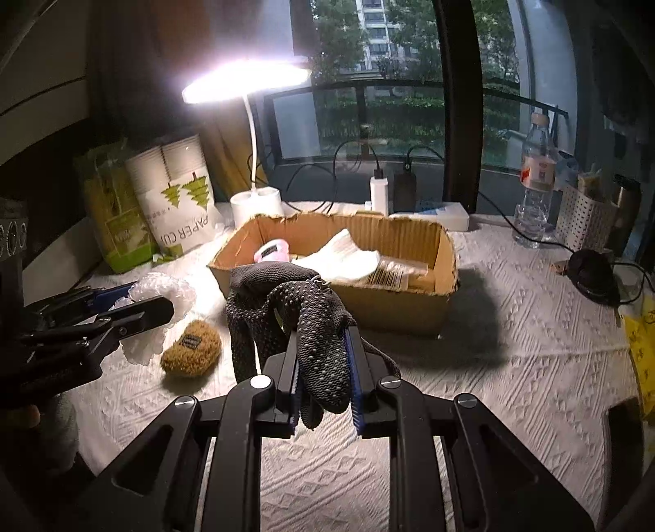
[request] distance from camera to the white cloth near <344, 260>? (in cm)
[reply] Around 29.6 cm.
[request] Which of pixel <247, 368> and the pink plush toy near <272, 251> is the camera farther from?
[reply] The pink plush toy near <272, 251>.
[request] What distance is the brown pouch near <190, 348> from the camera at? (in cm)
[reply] Around 21.6 cm.
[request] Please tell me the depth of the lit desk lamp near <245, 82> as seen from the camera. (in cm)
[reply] Around 22.7 cm.
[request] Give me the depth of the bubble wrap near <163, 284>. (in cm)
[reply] Around 14.5 cm.
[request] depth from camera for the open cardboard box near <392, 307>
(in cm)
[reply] Around 21.7 cm.
